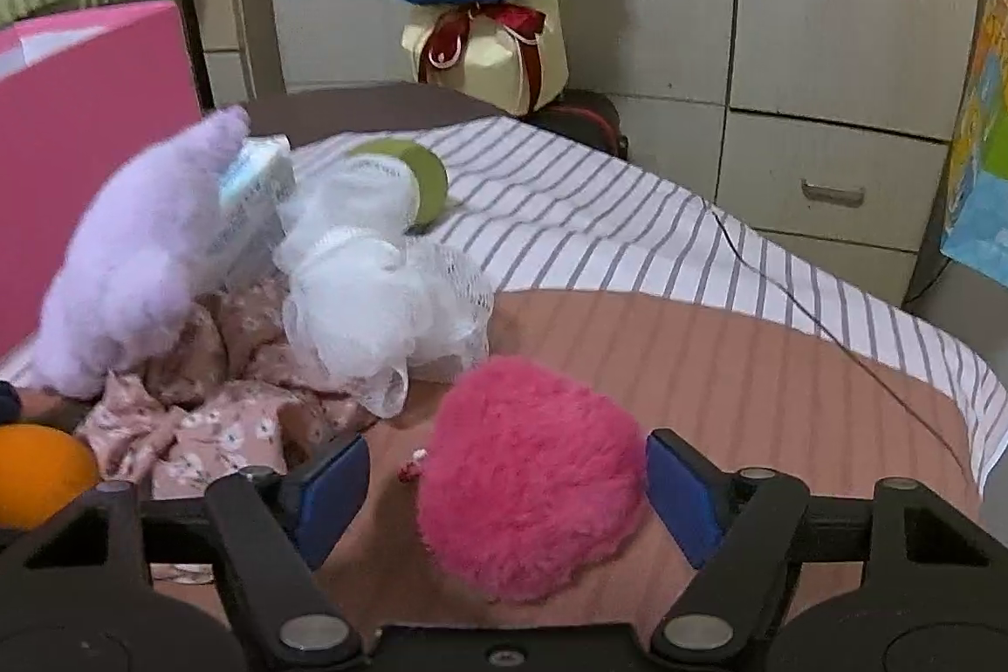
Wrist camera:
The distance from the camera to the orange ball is 13 centimeters.
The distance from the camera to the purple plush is 14 centimeters.
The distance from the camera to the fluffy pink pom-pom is 14 centimeters.
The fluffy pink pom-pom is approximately 5 centimeters in width.
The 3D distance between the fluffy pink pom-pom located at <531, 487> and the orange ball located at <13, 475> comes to 13 centimeters.
